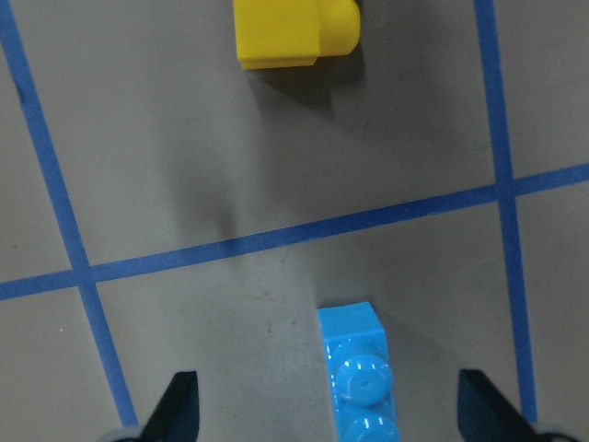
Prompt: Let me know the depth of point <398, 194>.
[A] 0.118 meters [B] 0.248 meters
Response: [B] 0.248 meters

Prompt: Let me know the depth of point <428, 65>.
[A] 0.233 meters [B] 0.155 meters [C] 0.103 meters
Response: [A] 0.233 meters

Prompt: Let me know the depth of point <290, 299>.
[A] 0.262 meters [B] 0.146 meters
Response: [A] 0.262 meters

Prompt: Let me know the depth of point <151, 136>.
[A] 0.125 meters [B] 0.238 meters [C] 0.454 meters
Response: [B] 0.238 meters

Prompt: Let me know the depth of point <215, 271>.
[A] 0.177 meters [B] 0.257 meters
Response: [B] 0.257 meters

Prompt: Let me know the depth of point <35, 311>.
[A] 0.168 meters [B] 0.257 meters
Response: [B] 0.257 meters

